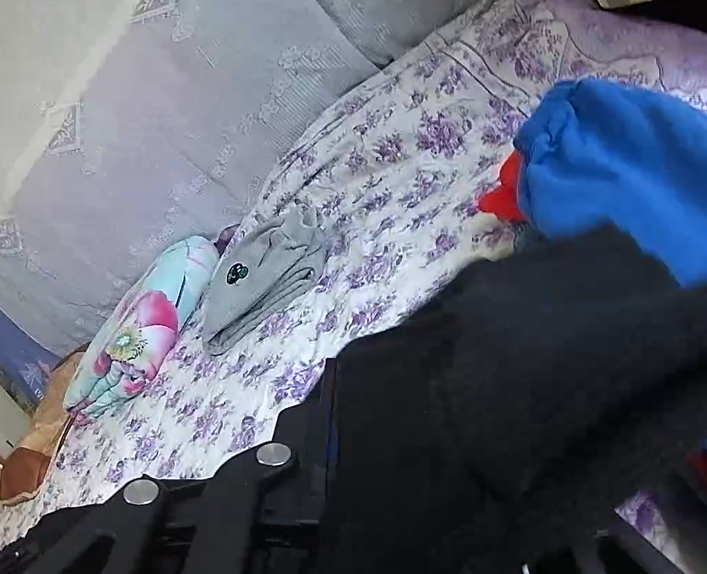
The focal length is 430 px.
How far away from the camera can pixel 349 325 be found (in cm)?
44.9

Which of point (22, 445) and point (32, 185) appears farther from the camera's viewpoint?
point (32, 185)

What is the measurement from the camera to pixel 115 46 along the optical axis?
2.611 feet

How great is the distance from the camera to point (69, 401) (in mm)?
888

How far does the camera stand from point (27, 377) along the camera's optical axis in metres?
1.487

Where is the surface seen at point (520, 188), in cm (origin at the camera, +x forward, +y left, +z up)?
(28.1, -11.8, 6.8)

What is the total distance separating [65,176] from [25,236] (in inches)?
11.41

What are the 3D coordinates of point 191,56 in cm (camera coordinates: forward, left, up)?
(79.2, 35.6, 49.9)

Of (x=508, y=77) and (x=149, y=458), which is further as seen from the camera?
(x=508, y=77)

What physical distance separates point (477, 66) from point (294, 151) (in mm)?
418

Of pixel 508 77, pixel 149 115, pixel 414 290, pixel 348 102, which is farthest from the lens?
pixel 149 115

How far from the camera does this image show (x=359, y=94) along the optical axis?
30.29 inches

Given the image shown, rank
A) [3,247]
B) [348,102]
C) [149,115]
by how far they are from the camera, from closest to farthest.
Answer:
[348,102] < [149,115] < [3,247]

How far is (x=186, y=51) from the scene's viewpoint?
0.788 m

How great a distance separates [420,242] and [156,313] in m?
0.599

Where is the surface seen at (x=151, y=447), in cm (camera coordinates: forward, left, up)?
(54.8, 29.5, -23.9)

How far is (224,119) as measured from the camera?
0.865 m

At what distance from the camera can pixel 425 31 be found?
707 mm

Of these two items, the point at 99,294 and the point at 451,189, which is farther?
the point at 99,294

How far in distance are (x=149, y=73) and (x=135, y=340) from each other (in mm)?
606

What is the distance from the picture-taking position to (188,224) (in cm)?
103.3

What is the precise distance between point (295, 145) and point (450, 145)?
1.250 ft

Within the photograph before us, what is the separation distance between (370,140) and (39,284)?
1191 mm
